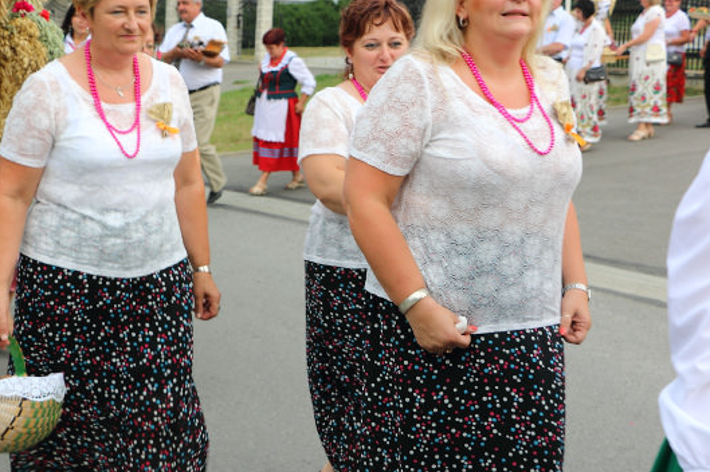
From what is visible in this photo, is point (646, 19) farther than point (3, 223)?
Yes

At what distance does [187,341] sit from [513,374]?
4.20 ft

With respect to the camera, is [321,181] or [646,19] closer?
[321,181]

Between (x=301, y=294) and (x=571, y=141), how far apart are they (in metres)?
4.65

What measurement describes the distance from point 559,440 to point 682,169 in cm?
1007

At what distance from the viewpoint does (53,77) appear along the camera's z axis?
3.36 m

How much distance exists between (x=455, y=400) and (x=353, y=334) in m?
1.01

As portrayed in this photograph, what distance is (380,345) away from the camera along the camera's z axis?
2.90m

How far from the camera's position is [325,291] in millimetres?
3815

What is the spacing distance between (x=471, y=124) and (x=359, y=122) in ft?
0.99

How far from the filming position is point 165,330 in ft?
11.4

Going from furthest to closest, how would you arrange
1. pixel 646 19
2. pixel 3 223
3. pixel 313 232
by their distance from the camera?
pixel 646 19 → pixel 313 232 → pixel 3 223

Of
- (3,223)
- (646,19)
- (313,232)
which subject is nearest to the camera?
(3,223)

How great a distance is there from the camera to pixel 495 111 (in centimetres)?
272

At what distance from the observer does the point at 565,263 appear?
3.12 meters

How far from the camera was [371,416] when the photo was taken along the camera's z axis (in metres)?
2.94

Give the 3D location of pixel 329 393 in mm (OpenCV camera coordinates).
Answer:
(-94, 582, 3898)

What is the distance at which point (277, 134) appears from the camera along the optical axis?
38.0ft

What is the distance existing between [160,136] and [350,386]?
1.13 m

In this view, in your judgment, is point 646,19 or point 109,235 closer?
point 109,235

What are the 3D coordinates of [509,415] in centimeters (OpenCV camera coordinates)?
(40, 47, 275)

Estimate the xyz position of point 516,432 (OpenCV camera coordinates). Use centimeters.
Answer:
(42, 51, 275)

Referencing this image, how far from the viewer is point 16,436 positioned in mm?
3075
